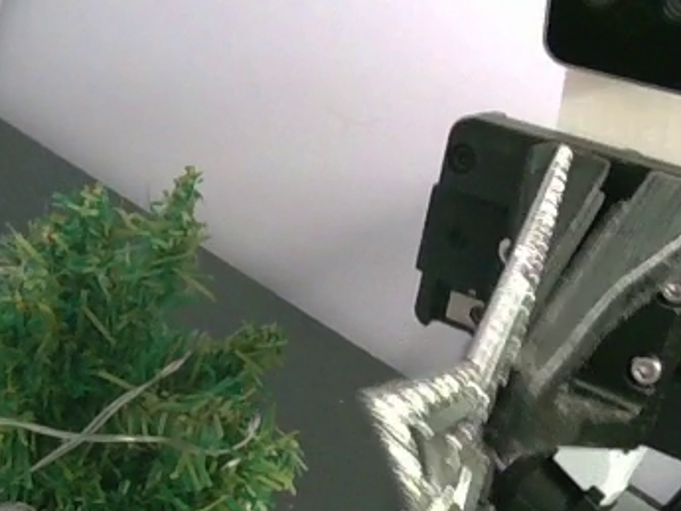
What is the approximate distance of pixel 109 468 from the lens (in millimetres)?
272

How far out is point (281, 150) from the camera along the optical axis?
91.1 cm

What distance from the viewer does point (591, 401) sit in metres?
0.167

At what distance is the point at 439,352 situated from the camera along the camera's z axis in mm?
937

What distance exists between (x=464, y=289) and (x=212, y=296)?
0.624m

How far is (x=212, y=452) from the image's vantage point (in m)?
0.256

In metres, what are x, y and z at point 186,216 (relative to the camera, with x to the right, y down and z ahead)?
(-0.052, -0.013, 0.269)

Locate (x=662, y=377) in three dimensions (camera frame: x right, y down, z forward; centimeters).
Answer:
(7.4, 2.8, 17.3)

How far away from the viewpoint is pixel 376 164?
886 mm

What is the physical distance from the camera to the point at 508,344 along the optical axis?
4.66 inches

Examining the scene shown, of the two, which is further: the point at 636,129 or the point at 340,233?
the point at 340,233

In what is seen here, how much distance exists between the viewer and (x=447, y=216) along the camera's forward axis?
20.8 centimetres

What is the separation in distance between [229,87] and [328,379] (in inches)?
13.91

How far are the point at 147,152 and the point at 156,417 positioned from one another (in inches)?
29.00

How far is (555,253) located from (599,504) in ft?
1.514

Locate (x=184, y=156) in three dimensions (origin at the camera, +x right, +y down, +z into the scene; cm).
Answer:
(-18.3, -11.6, 94.4)

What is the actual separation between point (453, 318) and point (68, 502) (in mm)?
137

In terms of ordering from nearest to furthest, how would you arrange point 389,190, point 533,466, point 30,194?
point 533,466
point 30,194
point 389,190

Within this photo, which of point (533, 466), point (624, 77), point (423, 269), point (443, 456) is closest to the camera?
point (443, 456)

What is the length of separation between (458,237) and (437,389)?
11.3 centimetres

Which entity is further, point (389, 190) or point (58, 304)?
point (389, 190)

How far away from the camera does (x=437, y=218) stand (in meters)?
0.210

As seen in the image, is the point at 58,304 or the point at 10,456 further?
the point at 58,304
